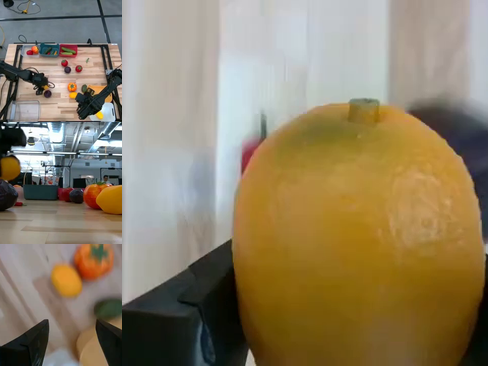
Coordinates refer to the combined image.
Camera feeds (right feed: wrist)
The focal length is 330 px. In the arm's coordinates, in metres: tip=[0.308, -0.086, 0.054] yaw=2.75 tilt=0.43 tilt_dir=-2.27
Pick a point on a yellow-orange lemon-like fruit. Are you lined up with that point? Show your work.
Yellow-orange lemon-like fruit: at (358, 234)
Spot straight below the gripper: (340, 244)
Gap right in the picture ≈ -0.010 m (as if seen from straight overhead; perspective puts the point's pixel right of the landing spot)
Gap up in the picture ≈ 0.008 m
Picture right, in the arm's axes = (cos(yaw), sin(yaw)) = (cos(2.75), sin(2.75)) = (-0.924, 0.382)
Picture up, in the arm's axes = (-sin(yaw), cos(yaw)) = (-0.382, -0.924)
Move = gap right * picture right + gap up * picture up = -0.010 * (-0.924, 0.382) + 0.008 * (-0.382, -0.924) = (0.006, -0.011) m
Target = tip + move = (0.308, -0.086) + (0.006, -0.011) = (0.314, -0.097) m
Distance to move = sqrt(0.006^2 + (-0.011)^2) = 0.013 m
Lined up (within 0.02 m)? 0.013 < 0.02, so yes
